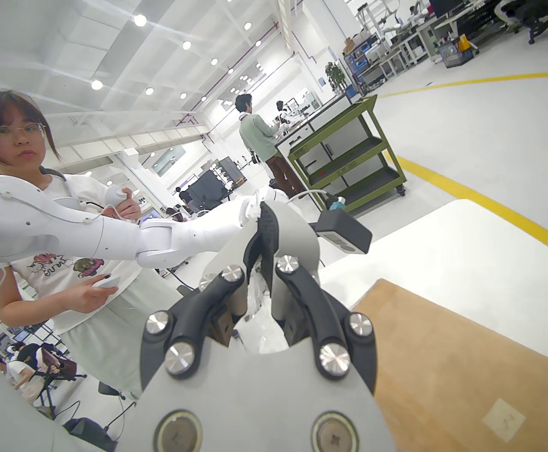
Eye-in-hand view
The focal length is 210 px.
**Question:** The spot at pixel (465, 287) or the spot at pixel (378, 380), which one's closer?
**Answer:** The spot at pixel (378, 380).

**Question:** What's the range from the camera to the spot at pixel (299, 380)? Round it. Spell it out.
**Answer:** Two inches.

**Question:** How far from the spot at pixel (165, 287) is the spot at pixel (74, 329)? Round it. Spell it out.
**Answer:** Ten inches.

